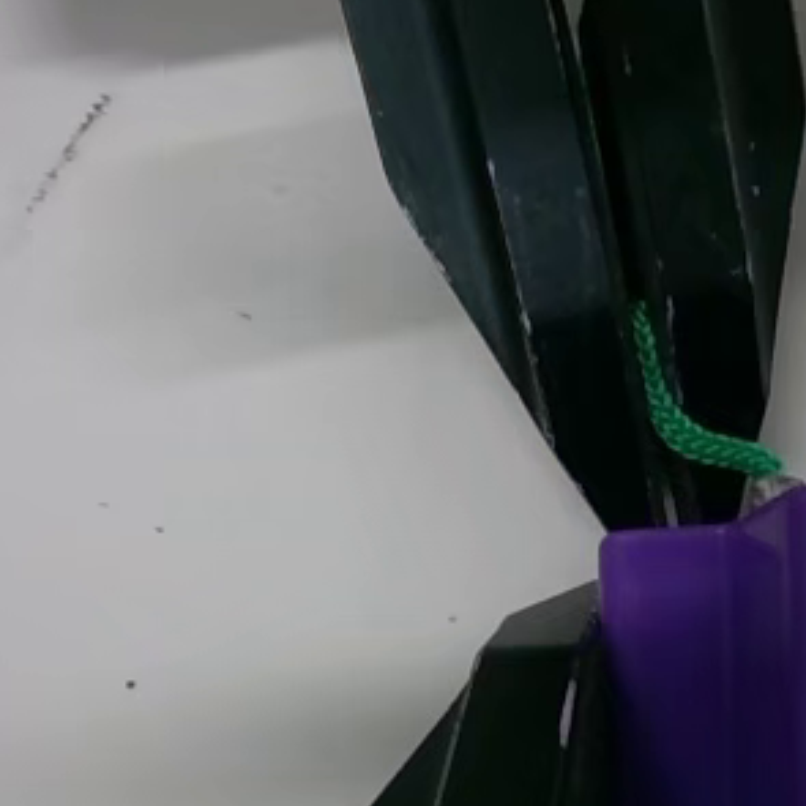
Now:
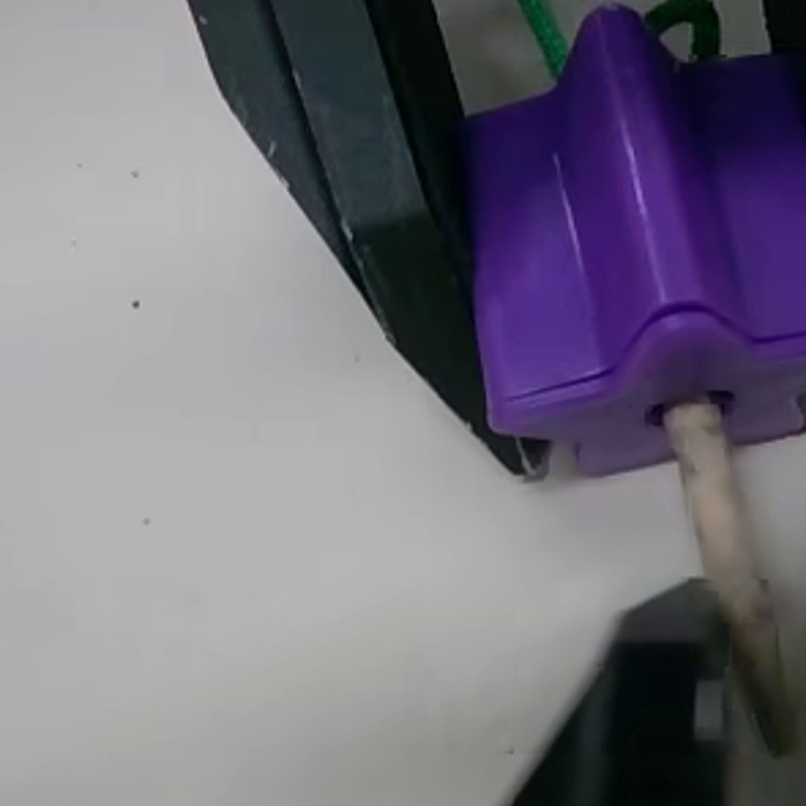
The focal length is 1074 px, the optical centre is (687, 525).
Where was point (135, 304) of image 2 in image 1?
[126, 679]
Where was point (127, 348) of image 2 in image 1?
[107, 731]
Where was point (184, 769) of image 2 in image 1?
out of view
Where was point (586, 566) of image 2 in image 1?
out of view
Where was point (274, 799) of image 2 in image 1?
out of view
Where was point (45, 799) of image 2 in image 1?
out of view
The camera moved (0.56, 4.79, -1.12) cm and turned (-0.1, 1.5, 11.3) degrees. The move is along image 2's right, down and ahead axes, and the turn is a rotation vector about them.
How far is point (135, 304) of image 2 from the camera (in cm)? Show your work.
Same point in image 1: (126, 679)
Lens distortion: small
With the camera's turn undone = (126, 679) rotated by (0.1, -1.5, -11.3) degrees = (132, 790)
Parallax in y = 790 − 304 = 486 px
Pixels from centre = 790 − 525 = 265 px
Depth = (focal length × move down − pixels from centre × move ahead) / parallax = (1074 × 4.79 − 265 × (-1.12)) / 486 = (5144.46 − (-296.8)) / 486 = 5441.26 / 486 = 11.2 cm
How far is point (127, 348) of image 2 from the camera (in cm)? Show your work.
Same point in image 1: (107, 731)
Lens distortion: small
With the camera's turn undone = (107, 731) rotated by (0.1, -1.5, -11.3) degrees = (123, 846)
Parallax in y = 846 − 348 = 498 px
Pixels from centre = 846 − 525 = 321 px
Depth = (focal length × move down − pixels from centre × move ahead) / parallax = (1074 × 4.79 − 321 × (-1.12)) / 498 = (5144.46 − (-359.52)) / 498 = 5503.98 / 498 = 11.1 cm
